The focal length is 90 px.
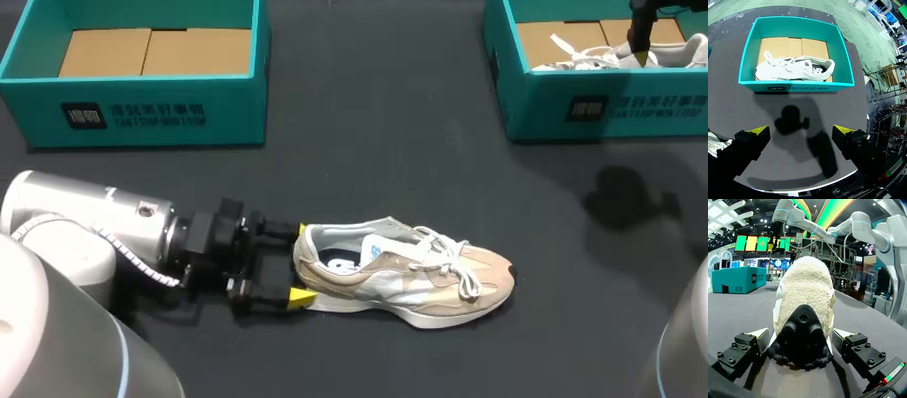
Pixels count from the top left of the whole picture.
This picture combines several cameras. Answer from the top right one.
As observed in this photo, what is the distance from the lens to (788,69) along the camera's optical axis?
0.253 m

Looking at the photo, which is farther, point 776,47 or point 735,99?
point 776,47

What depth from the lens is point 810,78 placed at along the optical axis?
29.1 cm

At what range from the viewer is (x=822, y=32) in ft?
1.117

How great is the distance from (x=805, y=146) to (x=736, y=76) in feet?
1.460

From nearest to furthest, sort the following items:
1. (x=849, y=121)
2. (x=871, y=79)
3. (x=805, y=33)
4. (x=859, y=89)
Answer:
1. (x=805, y=33)
2. (x=849, y=121)
3. (x=859, y=89)
4. (x=871, y=79)

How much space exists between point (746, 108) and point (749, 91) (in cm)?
7.3

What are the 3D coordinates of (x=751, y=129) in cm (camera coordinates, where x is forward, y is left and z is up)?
(29.9, 23.4, -13.0)

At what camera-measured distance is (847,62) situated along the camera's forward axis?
0.292m

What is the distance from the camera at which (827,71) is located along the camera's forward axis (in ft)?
0.928

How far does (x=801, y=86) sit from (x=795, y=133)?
201 mm

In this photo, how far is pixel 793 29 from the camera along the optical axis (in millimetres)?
311

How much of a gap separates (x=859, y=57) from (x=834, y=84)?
0.458 meters

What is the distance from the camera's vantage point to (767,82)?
203 mm

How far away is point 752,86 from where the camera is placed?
0.222 m

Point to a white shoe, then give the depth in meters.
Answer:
(795, 69), 0.260 meters

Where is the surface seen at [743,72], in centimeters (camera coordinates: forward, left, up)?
(20.0, 18.6, 7.8)

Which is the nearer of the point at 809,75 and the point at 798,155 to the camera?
the point at 809,75
